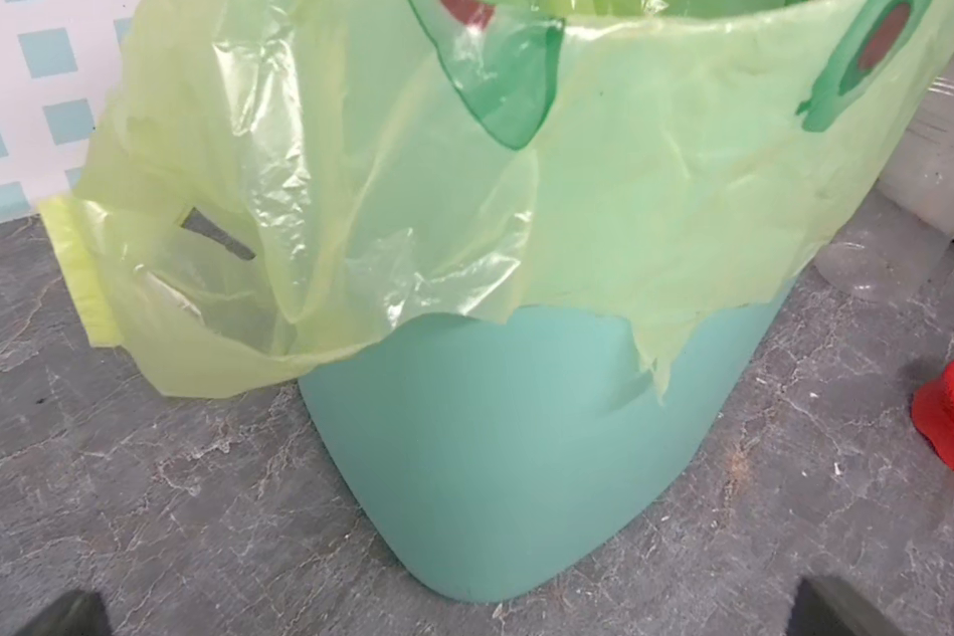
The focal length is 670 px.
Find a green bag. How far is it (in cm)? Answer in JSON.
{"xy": [538, 45], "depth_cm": 11.5}
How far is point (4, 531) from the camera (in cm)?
31.2
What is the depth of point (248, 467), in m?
0.343
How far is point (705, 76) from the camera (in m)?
0.128
